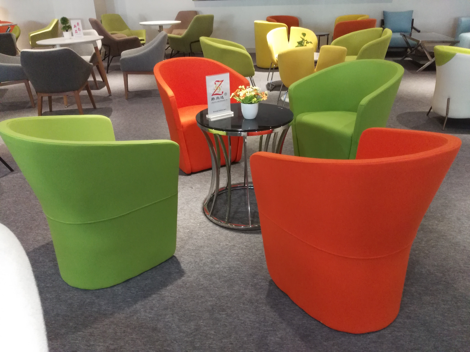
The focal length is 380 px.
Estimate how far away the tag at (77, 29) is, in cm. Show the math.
Edge pixels: (75, 19), (78, 37)
True size ≈ 22.3 cm
Size in pixels = √((78 − 75)² + (37 − 19)²) = 18 px
Distance from the camera = focal length × true size / size in pixels = 380 × 22.3 / 18 = 470.8 cm
